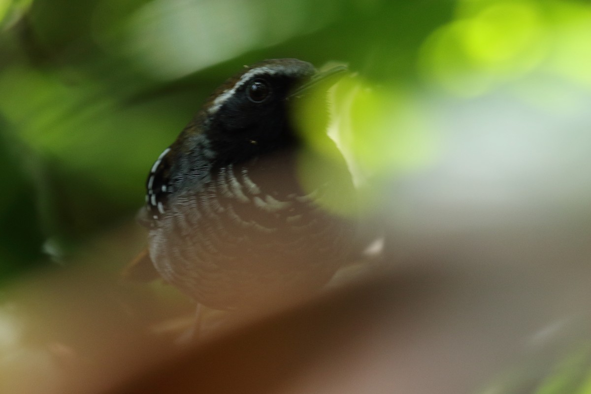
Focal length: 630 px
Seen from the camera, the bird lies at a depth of 17.1 cm.
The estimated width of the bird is 5.8 cm.
